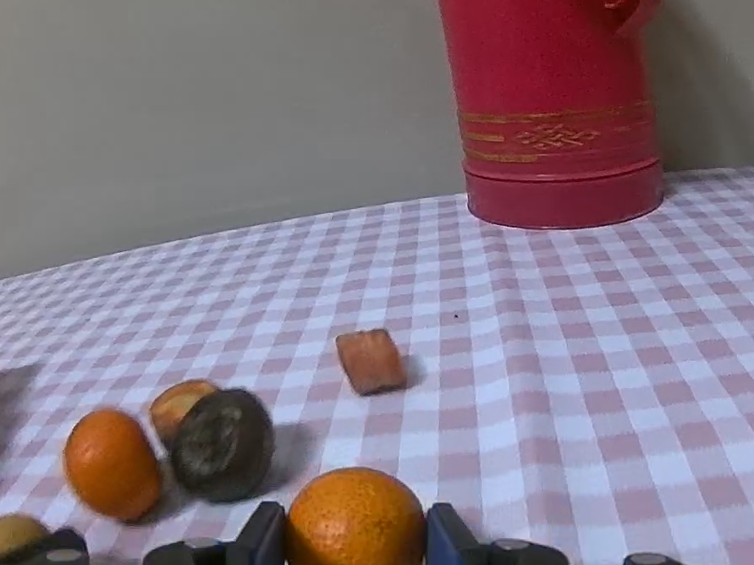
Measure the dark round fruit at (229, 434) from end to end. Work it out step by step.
Physical span ≈ 4.1 cm
Edge pixels: (199, 496), (251, 393)
Apparent span = √((251 − 199)² + (496 − 393)²) = 115 px
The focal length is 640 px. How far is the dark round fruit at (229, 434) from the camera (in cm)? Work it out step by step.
Depth = focal length × physical span ÷ apparent span = 640 × 4.1 ÷ 115 = 22.8 cm
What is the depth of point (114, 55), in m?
0.504
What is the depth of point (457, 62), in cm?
39.2
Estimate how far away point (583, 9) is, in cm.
31.9
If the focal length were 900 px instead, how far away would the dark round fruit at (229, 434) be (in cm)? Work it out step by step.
Depth = focal length × physical span ÷ apparent span = 900 × 4.1 ÷ 115 = 32.1 cm
